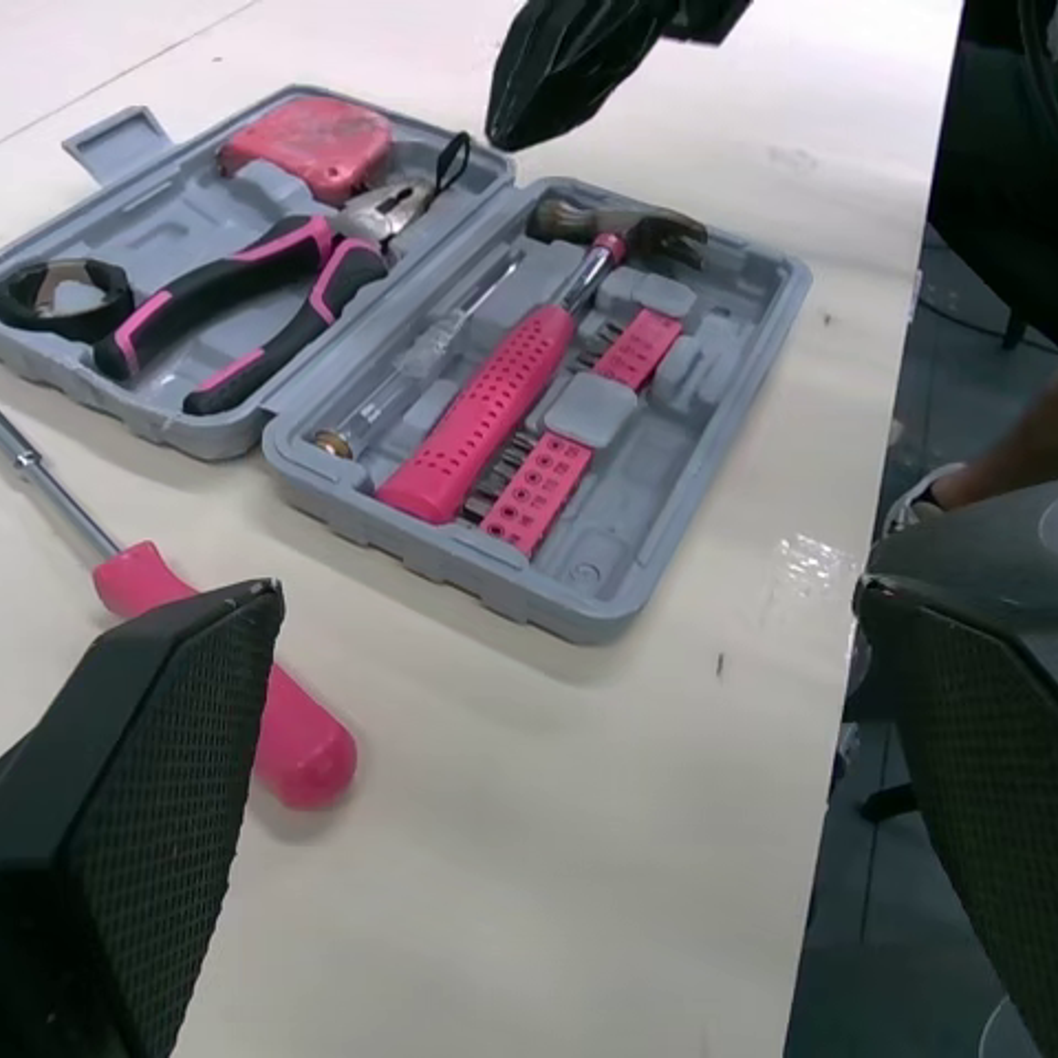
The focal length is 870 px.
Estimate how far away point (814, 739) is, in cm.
21.8
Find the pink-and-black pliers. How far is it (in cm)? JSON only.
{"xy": [199, 289], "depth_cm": 28.5}
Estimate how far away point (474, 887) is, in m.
0.190
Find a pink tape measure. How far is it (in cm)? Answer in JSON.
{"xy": [316, 142], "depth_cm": 35.6}
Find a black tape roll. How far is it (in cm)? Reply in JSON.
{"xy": [56, 289], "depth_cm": 29.5}
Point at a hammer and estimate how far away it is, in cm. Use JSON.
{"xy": [508, 386], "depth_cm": 26.3}
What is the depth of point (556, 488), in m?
0.244
